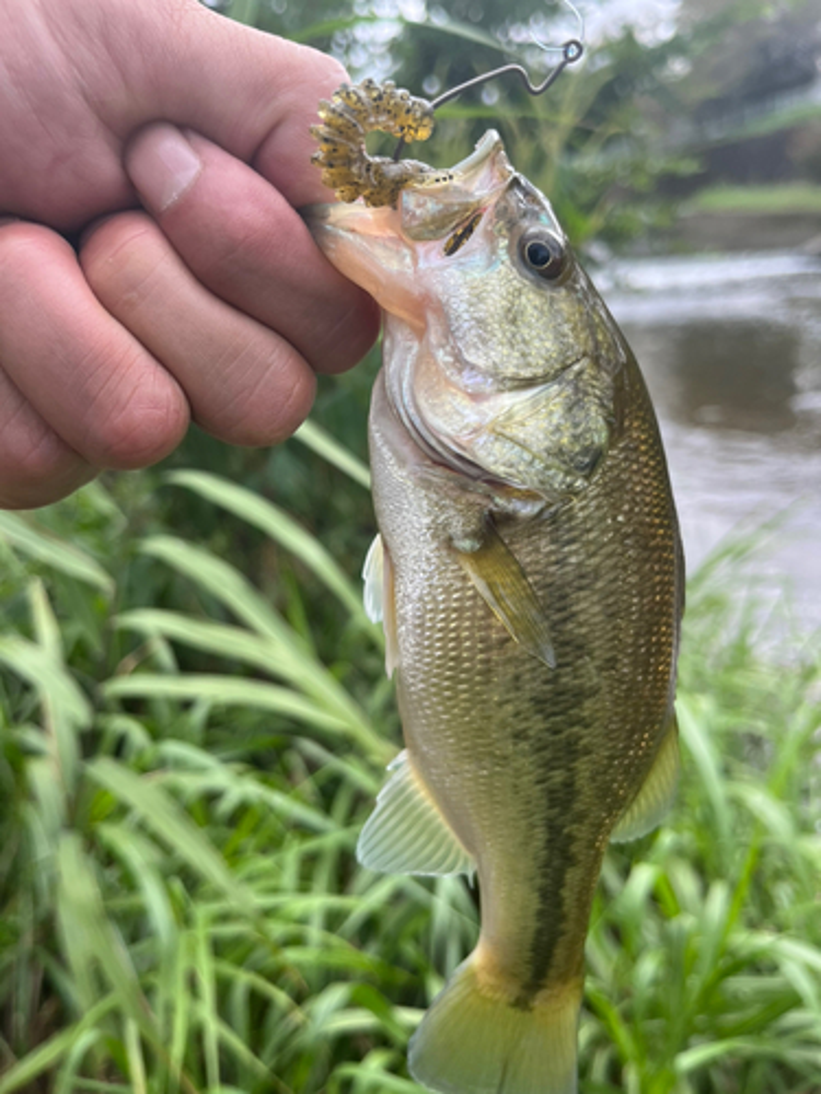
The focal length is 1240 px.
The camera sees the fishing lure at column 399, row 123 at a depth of 24.9cm.
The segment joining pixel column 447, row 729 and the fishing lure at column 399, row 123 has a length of 13.2cm.
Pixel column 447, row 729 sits 28.4cm from the camera.
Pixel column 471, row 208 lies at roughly 27.1cm from the camera.
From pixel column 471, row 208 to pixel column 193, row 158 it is 6.0cm.
